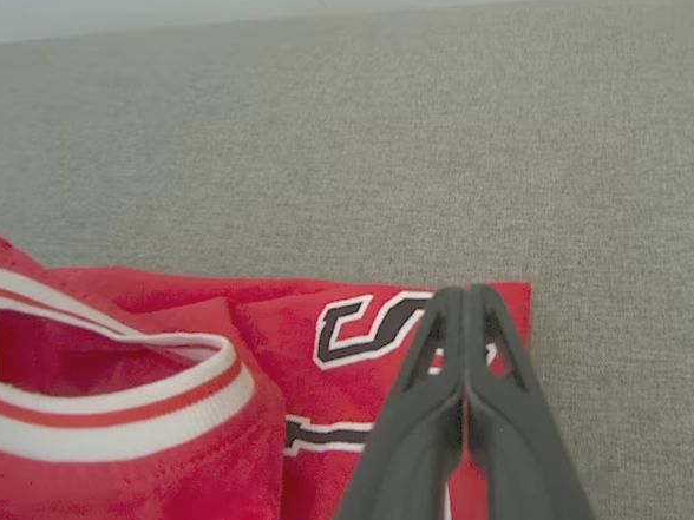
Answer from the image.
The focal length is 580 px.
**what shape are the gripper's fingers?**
they're long and tapered, getting narrower toward the tips.

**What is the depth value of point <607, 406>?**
7.1 in

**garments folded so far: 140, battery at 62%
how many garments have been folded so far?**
140 garments have been folded so far.

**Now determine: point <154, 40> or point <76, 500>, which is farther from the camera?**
point <154, 40>

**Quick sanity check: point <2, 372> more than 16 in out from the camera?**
no

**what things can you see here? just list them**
red jersey, grey fabric surface, gripper fingers

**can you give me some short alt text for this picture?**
a gripper reaches over a red jersey with white trim lying on a grey fabric surface.

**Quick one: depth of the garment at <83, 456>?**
6.2 in

